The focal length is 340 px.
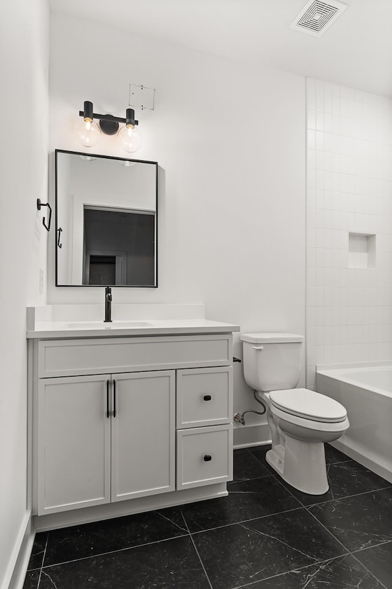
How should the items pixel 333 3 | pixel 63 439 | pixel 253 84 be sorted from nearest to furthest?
pixel 63 439, pixel 333 3, pixel 253 84

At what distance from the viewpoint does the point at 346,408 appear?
2232 millimetres

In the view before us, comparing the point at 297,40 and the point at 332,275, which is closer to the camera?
the point at 297,40

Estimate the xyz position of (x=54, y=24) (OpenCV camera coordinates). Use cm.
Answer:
(-82, -156, 198)

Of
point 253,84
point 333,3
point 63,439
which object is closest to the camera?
point 63,439

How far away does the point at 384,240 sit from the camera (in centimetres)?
277

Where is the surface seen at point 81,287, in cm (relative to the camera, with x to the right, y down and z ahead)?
(-67, -4, 201)

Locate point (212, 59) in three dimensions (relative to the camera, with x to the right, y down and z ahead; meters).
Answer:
(0.11, -1.58, 2.30)

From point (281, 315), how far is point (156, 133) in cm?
148

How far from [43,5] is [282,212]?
179 centimetres

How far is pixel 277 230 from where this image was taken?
96.1 inches

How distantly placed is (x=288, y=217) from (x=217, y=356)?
1.30m

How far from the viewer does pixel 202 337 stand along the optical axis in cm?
165

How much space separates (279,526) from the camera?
1.50m

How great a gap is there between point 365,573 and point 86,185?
2227 millimetres

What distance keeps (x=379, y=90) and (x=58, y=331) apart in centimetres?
297

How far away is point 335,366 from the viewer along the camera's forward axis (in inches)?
101

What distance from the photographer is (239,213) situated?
2.35 metres

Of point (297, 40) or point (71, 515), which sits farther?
point (297, 40)

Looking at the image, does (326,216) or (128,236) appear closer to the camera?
(128,236)

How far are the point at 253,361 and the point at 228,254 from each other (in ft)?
2.39

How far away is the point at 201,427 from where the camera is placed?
163 centimetres

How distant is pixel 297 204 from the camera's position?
98.6 inches
